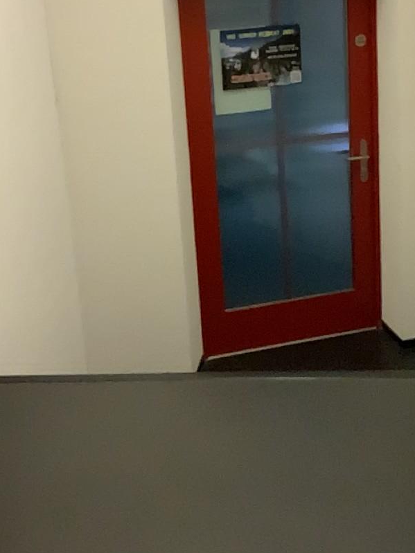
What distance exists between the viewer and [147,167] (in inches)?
195

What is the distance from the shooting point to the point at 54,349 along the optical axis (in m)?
4.55

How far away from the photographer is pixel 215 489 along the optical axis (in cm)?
267

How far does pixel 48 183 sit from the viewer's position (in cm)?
463

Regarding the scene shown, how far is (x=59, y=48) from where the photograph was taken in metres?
4.76

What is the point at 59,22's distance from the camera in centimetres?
472

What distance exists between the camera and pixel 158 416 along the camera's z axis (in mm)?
3028

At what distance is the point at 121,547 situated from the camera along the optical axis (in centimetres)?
247

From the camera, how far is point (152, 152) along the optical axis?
16.1 feet
